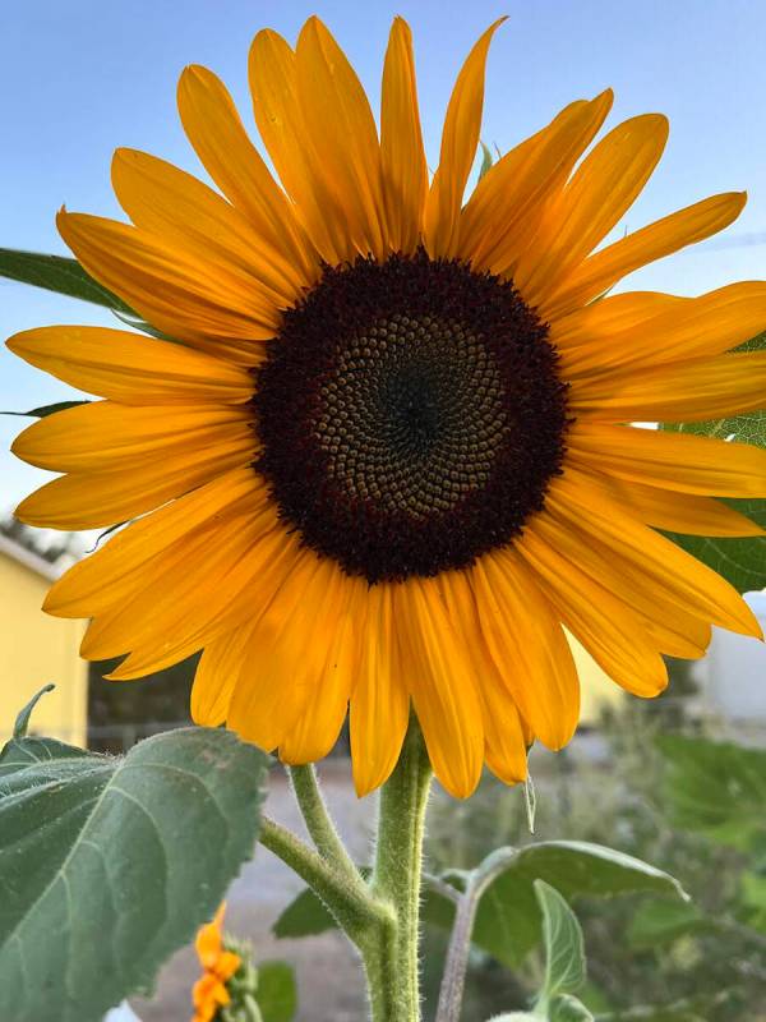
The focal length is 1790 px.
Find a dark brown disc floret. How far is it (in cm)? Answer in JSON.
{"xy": [409, 415], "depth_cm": 51.1}
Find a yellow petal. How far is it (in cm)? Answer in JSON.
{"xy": [132, 366], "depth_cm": 45.5}
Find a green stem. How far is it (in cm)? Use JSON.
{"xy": [330, 887], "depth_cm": 46.0}
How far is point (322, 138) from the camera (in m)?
0.456
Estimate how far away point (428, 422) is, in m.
0.512
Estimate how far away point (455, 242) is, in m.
0.483
